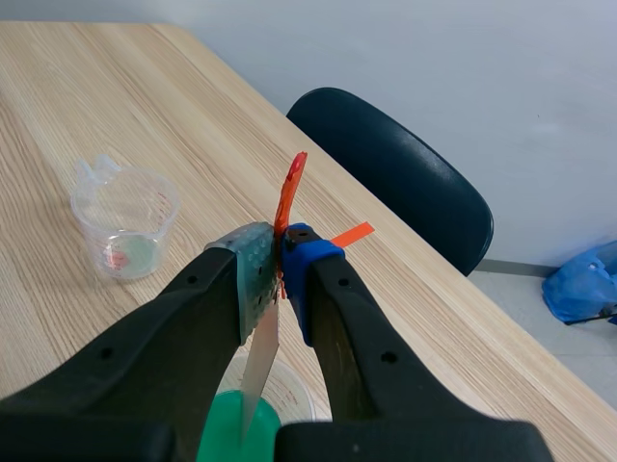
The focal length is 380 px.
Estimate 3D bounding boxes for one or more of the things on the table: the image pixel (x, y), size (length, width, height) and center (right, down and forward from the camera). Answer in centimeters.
- clear plastic measuring cup: [125, 216], [19.5, 9.1, 8.7], [-20.2, -4.1, 41.3] cm

